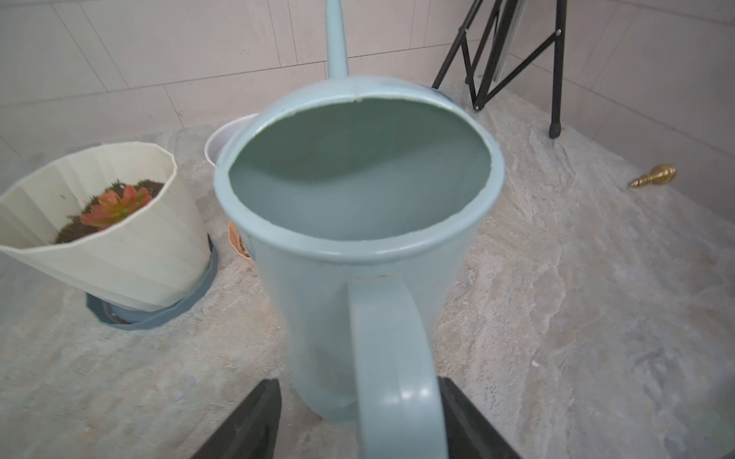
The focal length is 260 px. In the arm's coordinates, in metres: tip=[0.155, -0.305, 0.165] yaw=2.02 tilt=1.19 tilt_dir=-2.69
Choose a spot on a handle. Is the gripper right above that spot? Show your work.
Handle: at (396, 391)
Spot straight below the gripper: (357, 386)
Error right in the image ≈ 0.008 m
Error up in the image ≈ -0.012 m
Image right, in the arm's axes = (cos(yaw), sin(yaw)) = (cos(2.02), sin(2.02)) = (-0.434, 0.901)
Image up, in the arm's axes = (-sin(yaw), cos(yaw)) = (-0.901, -0.434)
Move = error right · image right + error up · image up = 0.008 · (-0.434, 0.901) + (-0.012) · (-0.901, -0.434) = (0.007, 0.012) m
New position = tip + move = (0.155, -0.305) + (0.007, 0.012) = (0.162, -0.293) m
Length of the move = √(0.007² + 0.012²) = 0.014 m
Lined up (within 0.02 m)? 0.014 < 0.02, so yes
